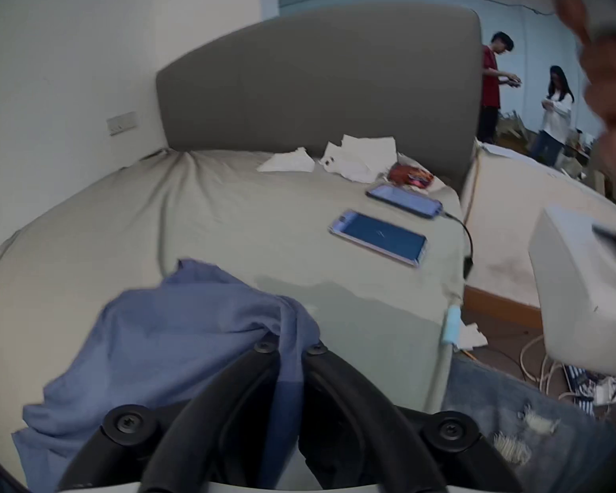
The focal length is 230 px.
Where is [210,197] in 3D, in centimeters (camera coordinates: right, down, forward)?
(-23.0, -11.5, 49.1)

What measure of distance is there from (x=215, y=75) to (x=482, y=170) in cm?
101.5

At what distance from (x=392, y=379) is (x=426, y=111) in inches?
22.53

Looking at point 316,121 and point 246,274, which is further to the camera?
point 316,121

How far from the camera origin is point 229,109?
714 mm

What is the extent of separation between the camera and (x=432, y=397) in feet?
0.49

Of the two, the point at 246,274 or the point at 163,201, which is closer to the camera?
the point at 246,274

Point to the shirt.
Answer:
[170,335]

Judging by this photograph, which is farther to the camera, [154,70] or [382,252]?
[154,70]

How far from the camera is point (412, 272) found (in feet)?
0.93

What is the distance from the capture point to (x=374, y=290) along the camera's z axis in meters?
0.26

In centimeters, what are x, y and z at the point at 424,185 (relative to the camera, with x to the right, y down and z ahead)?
(28.0, -14.2, 48.0)

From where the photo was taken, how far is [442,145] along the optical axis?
1.569 ft

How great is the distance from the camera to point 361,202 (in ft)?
1.43

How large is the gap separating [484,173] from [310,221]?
2.134 ft

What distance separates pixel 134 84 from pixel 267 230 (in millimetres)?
1336

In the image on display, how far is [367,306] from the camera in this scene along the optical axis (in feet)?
0.81

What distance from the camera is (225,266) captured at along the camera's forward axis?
0.30 m
